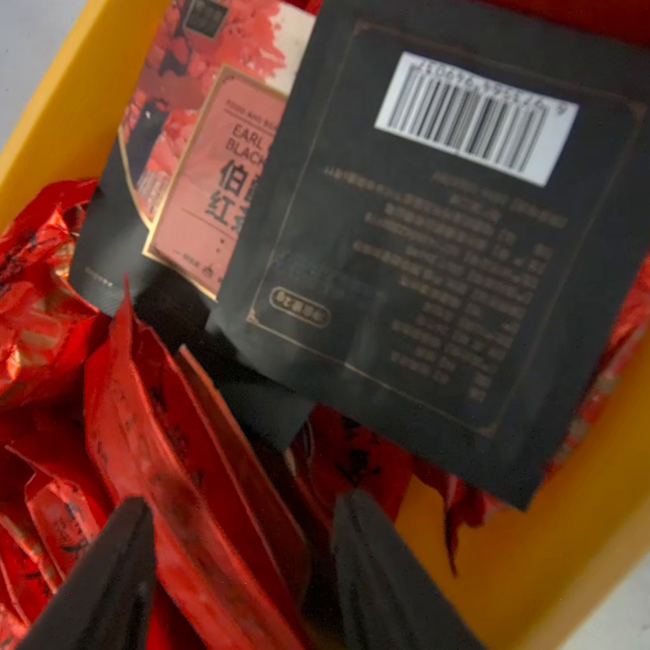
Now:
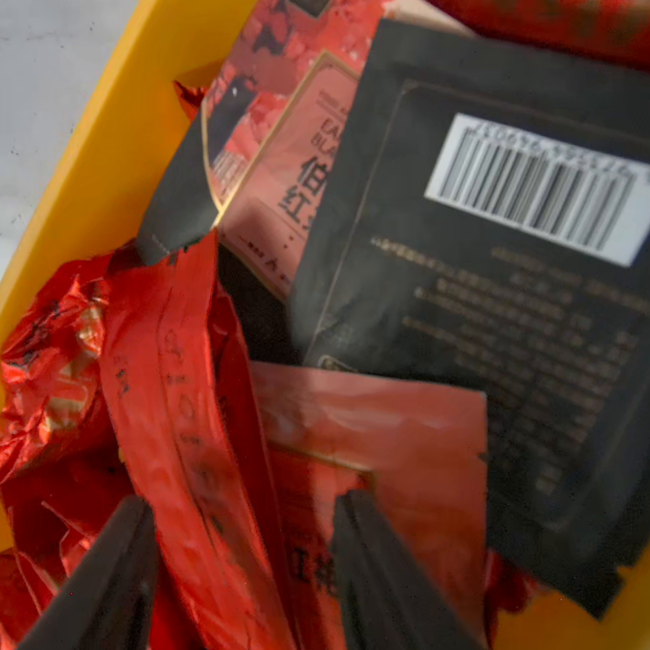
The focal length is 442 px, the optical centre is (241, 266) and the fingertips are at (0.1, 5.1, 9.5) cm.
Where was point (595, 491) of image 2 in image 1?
[519, 392]
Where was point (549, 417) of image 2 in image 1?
[481, 327]
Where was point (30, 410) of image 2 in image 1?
out of view
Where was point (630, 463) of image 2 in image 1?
[547, 362]
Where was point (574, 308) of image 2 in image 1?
[501, 225]
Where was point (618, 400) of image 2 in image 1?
[536, 306]
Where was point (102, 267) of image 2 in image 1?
[83, 196]
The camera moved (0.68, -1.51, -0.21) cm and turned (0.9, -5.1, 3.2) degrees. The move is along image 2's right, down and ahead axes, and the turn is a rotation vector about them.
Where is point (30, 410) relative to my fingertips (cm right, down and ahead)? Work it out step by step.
Same point in image 1: out of view, so can't triangulate
Depth ≈ 13.8 cm
Right of the camera ≈ -6.6 cm
Down from the camera ≈ 4.2 cm
From the fingertips = (right, down, depth) - fingertips = (-6.6, 4.2, 13.8) - (0.1, 5.1, 9.5) = (-6.7, -0.9, 4.3) cm
Is that point where the fingertips would close? no
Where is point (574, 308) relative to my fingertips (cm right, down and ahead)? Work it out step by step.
Same point in image 1: (501, 225)
Lens distortion: small
With the camera's turn undone = (501, 225) rotated by (-0.9, 5.1, -3.2) degrees = (554, 213)
Disparity in y = 213 - 308 = -95 px
Pixels from centre = 213 - 266 = -53 px
Depth = (focal length × move down - pixels from centre × move ahead) / disparity = (442 × (-1.51) - (-53) × (-0.21)) / (-95) = (-667.42 - 11.13) / (-95) = -678.55 / (-95) = 7.1 cm
Right of the camera = (x - centre x) × depth / focal length = (574 - 241) × 7.1 / 442 = 5.3 cm
Down from the camera = (y - centre y) × depth / focal length = (308 - 266) × 7.1 / 442 = 0.7 cm
From the fingertips = (right, down, depth) - fingertips = (5.3, 0.7, 7.1) - (0.1, 5.1, 9.5) = (5.2, -4.4, -2.4) cm
Is that point where the fingertips would close? no
